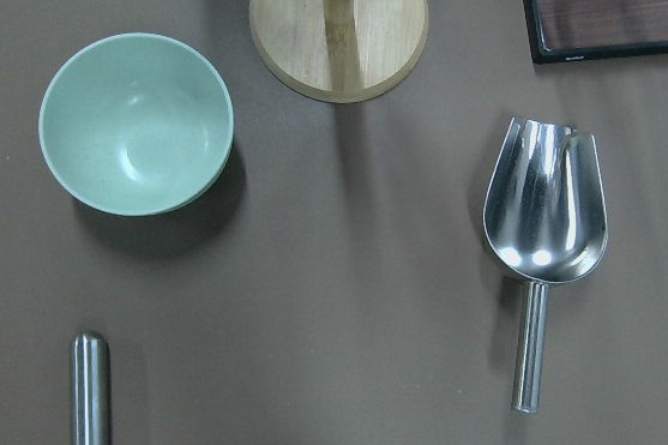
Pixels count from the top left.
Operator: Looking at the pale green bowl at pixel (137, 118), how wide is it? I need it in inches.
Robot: 5.3
